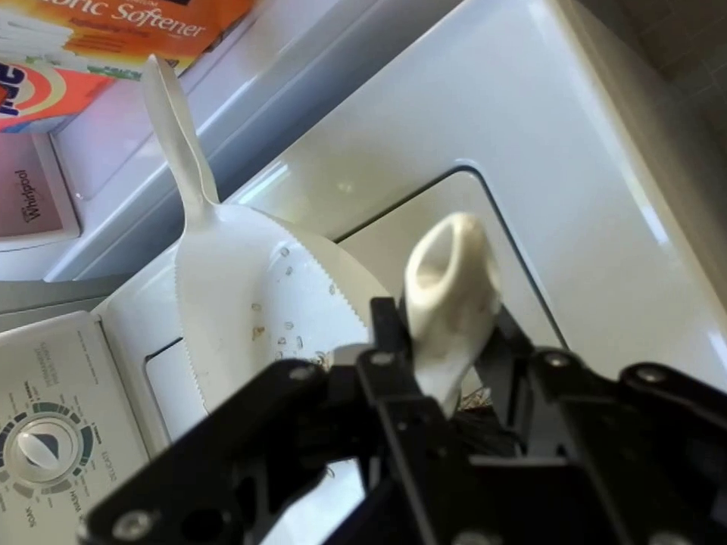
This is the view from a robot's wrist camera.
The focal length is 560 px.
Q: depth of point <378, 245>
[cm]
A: Estimated at 41.1 centimeters.
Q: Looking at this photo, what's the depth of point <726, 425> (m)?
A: The depth is 0.107 meters.
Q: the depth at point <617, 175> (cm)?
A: Looks like 30.8 centimeters.
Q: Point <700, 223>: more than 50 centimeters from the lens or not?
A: No.
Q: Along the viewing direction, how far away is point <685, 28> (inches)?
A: The depth is 43.0 inches.
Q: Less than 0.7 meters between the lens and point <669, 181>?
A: Yes.
